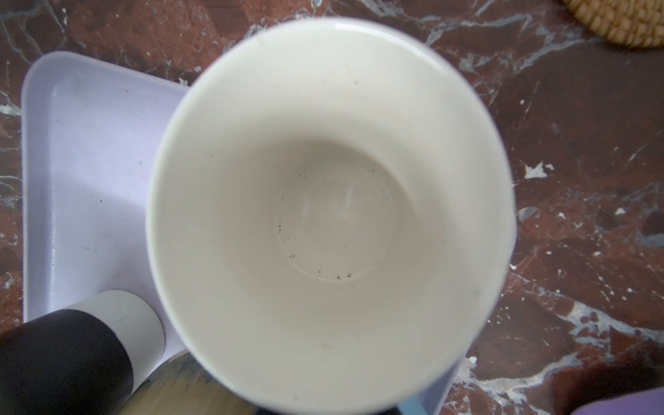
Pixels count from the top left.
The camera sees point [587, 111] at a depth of 127 millimetres.
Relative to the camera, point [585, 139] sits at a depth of 129 millimetres.
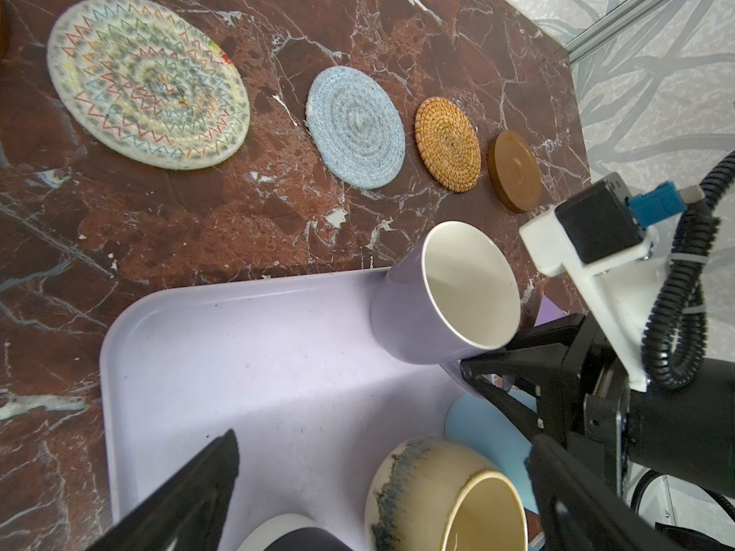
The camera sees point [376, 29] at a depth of 332 millimetres.
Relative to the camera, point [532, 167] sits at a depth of 448 millimetres.
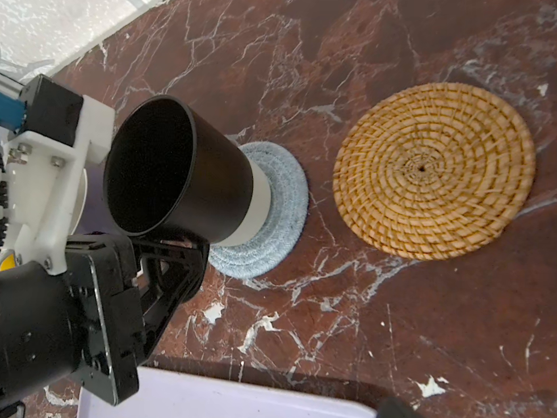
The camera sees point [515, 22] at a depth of 271 millimetres.
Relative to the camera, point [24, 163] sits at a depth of 167 millimetres.
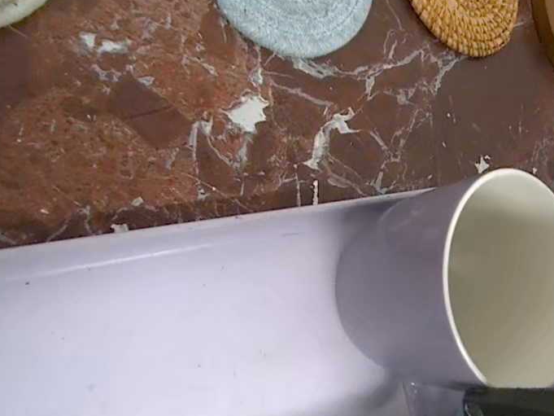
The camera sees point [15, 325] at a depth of 213 millimetres.
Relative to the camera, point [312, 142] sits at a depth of 282 millimetres.
